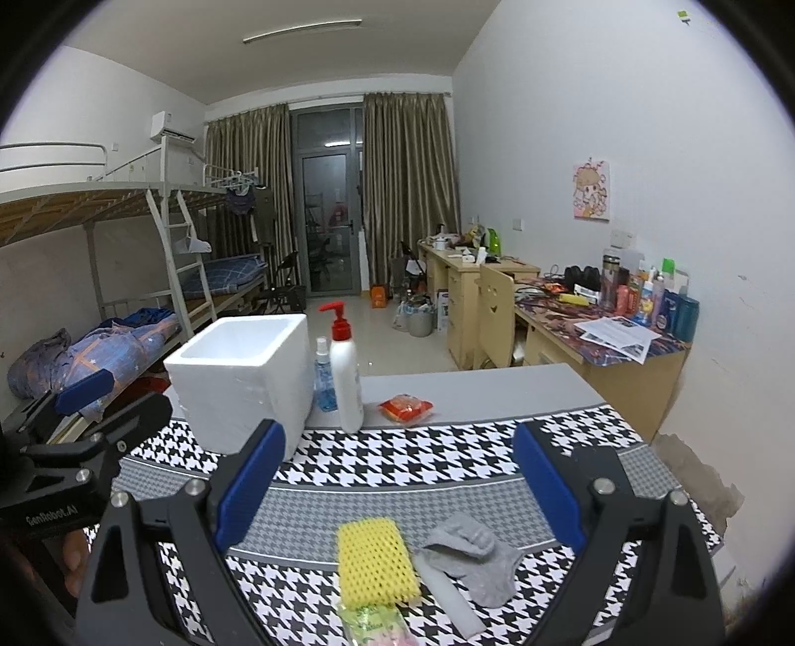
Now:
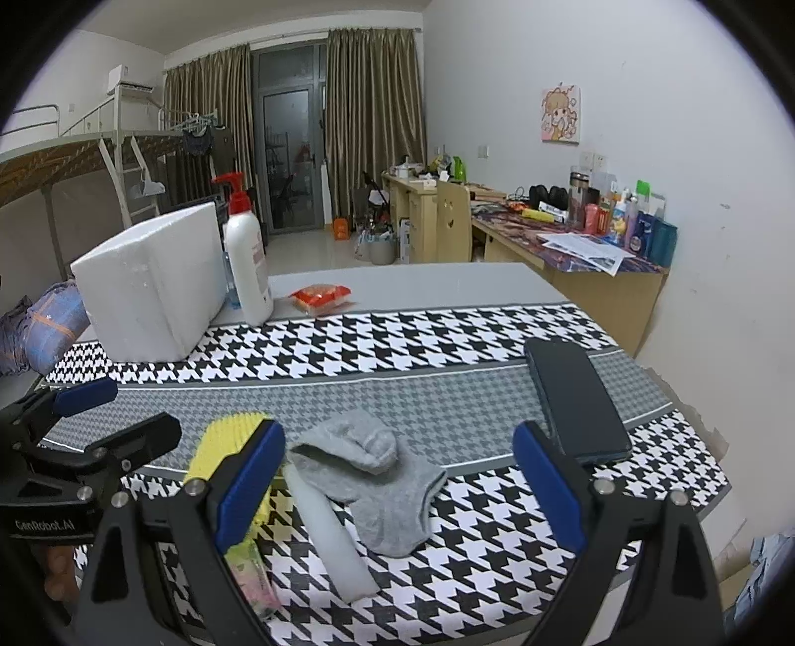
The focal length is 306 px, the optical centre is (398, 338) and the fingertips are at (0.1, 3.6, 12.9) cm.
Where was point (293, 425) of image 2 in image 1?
[409, 525]
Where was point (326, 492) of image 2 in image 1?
[446, 572]
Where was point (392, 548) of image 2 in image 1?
[492, 602]
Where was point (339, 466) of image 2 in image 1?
[453, 554]
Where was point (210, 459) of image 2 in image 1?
[356, 557]
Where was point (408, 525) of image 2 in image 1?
[502, 588]
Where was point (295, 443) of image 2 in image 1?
[426, 542]
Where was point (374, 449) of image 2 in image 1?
[479, 542]
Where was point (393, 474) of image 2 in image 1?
[490, 557]
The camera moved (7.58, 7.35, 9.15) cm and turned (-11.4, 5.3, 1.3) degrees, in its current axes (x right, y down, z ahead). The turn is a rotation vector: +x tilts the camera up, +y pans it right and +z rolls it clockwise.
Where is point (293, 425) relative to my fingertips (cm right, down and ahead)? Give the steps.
Same point in image 1: (409, 525)
Lens distortion: too large to triangulate
Depth ≈ 24.2 cm
Right of the camera ≈ -8.9 cm
Down from the camera ≈ 7.4 cm
Offset = (right, down, depth) − fingertips = (-8.9, 7.4, 24.2) − (0.1, 3.6, 12.9) = (-9.0, 3.8, 11.3) cm
Is that point where the fingertips would close? no
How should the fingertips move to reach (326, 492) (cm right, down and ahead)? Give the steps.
Same point in image 1: (446, 572)
Lens distortion: too large to triangulate
Depth ≈ 18.0 cm
Right of the camera ≈ -4.8 cm
Down from the camera ≈ 10.2 cm
Offset = (right, down, depth) − fingertips = (-4.8, 10.2, 18.0) − (0.1, 3.6, 12.9) = (-4.9, 6.6, 5.1) cm
Is that point where the fingertips would close? no
